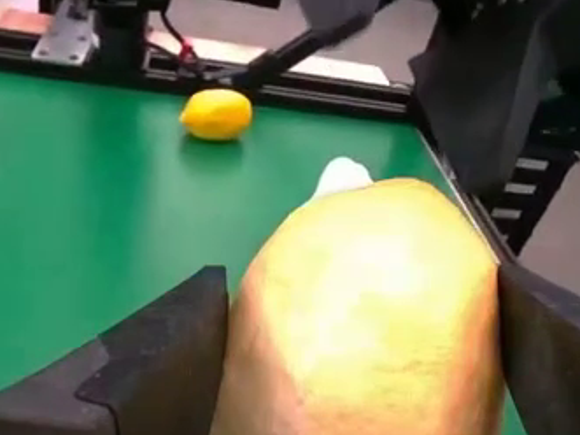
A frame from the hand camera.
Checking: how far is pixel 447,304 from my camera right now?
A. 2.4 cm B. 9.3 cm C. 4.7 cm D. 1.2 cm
B
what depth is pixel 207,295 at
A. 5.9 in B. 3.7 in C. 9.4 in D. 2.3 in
B
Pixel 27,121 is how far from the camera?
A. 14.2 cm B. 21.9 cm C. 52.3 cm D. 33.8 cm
C
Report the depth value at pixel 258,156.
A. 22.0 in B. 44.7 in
A
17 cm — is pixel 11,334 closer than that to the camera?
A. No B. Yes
A
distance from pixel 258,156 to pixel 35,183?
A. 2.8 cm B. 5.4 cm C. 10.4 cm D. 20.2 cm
D
